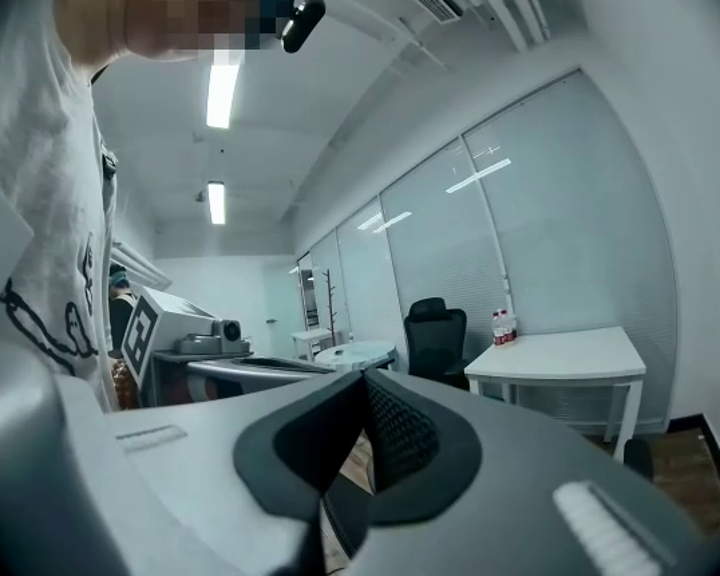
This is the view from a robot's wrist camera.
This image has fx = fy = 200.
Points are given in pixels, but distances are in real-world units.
**Give me the direct distance from point (332, 356) to point (538, 235).**
1.98 m

**I want to know how far point (220, 223) is from the camera.**
2.95 m

**What's the camera's distance to point (538, 235)?**
1.02 m

